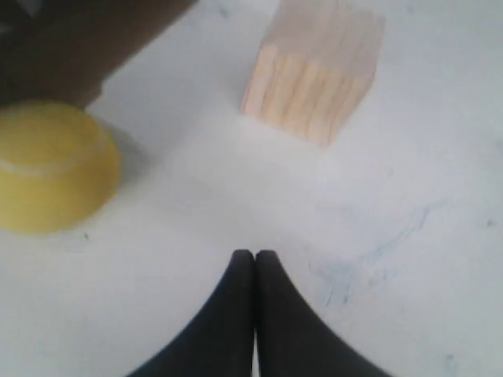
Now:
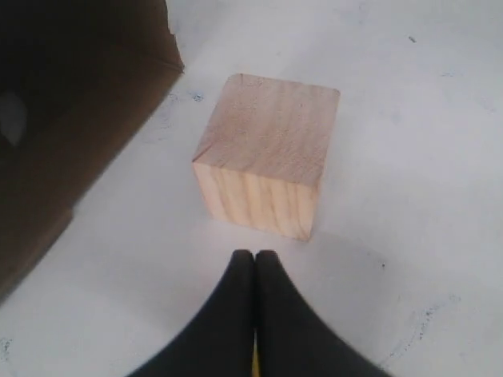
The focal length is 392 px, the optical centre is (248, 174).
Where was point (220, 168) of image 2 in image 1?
[287, 53]
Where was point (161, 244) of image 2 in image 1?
[195, 129]
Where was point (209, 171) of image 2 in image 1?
[274, 55]
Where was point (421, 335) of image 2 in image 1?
[415, 228]
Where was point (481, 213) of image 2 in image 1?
[461, 146]
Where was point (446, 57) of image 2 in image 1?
[439, 22]
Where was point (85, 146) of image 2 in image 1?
[115, 26]
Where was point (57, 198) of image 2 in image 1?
[89, 69]
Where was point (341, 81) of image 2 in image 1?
hidden
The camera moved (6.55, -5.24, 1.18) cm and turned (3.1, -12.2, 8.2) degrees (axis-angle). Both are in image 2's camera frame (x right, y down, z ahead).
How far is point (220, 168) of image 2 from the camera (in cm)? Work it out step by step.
Same point in image 1: (287, 53)
Lens distortion: small
Without the rotation = (287, 53) rotated by (-3.1, 12.2, -8.2) degrees = (356, 61)
Shift in x = 356 - 220 = 136 px
Pixels from centre = 356 - 248 = 108 px
Depth = (focal length * move right - pixels from centre * move ahead) / shift = (392 * 6.55 - 108 * 1.18) / 136 = (2567.6 - 127.44) / 136 = 2440.16 / 136 = 17.9 cm
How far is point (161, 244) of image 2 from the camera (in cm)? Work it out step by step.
Same point in image 1: (195, 129)
Lens distortion: small
Without the rotation = (195, 129) rotated by (-3.1, 12.2, -8.2) degrees = (274, 153)
Shift in x = 274 - 161 = 113 px
Pixels from centre = 274 - 248 = 26 px
Depth = (focal length * move right - pixels from centre * move ahead) / shift = (392 * 6.55 - 26 * 1.18) / 113 = (2567.6 - 30.68) / 113 = 2536.92 / 113 = 22.5 cm
